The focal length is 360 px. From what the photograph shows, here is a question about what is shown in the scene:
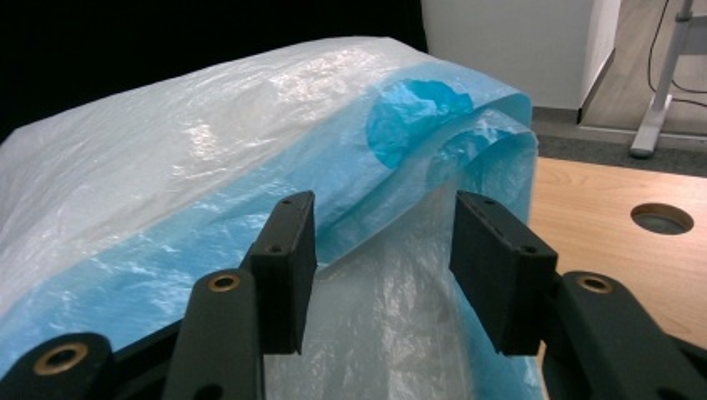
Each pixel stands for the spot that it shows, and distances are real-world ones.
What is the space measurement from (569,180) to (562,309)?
1.467 feet

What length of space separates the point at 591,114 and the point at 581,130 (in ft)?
0.499

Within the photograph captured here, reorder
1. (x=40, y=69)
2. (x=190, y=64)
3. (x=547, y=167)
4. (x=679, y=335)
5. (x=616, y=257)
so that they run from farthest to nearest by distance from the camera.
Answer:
(x=190, y=64)
(x=40, y=69)
(x=547, y=167)
(x=616, y=257)
(x=679, y=335)

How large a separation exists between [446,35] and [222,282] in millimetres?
1898

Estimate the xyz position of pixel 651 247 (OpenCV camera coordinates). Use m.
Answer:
(0.285, 0.046, 0.344)

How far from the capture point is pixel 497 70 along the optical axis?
1.694 m

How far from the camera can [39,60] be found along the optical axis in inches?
34.43

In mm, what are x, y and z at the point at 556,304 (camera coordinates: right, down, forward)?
(38, 20, 68)

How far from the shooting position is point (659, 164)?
132.8 cm

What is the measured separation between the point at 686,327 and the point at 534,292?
317 millimetres

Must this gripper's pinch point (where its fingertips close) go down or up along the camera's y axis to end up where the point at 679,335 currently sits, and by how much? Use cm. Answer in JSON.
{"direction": "down", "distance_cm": 9.8}

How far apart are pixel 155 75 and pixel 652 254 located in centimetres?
122.8

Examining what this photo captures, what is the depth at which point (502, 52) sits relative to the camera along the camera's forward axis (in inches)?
64.29

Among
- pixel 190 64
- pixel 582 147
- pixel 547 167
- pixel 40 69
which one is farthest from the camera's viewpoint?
pixel 582 147

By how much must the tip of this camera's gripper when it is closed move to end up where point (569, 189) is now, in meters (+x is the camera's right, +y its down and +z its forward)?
(0.252, -0.019, 0.322)

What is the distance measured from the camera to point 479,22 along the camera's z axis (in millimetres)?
1608

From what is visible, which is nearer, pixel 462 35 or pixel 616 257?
pixel 616 257

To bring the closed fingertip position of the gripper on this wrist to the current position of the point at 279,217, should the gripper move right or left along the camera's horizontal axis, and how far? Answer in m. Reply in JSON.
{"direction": "left", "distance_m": 0.025}

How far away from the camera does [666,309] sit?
295mm

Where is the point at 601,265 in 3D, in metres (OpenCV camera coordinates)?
(0.235, 0.063, 0.341)

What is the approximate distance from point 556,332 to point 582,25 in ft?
5.793

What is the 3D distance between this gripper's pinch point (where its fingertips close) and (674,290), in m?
0.335

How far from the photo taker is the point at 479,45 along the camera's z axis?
1.668 metres

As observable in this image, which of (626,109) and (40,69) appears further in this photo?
(626,109)

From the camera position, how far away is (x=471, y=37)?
1.666 metres

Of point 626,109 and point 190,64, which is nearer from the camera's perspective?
point 190,64

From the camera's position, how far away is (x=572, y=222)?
391 mm
